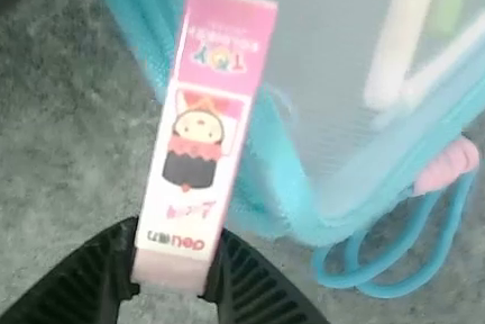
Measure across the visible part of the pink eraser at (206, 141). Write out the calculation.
Actual size ~ 1.9 cm
Opposite edges: (159, 130), (241, 149)
Size in pixels = sqrt((241 - 159)**2 + (149 - 130)**2) = 84 px
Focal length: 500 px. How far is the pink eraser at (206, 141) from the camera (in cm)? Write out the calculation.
Distance from the camera = focal length * actual size / size in pixels = 500 * 1.9 / 84 = 11.3 cm
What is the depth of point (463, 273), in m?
0.240
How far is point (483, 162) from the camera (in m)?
0.229
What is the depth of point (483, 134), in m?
0.226
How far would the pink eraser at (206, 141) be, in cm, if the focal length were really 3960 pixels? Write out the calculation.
Distance from the camera = focal length * actual size / size in pixels = 3960 * 1.9 / 84 = 89.6 cm
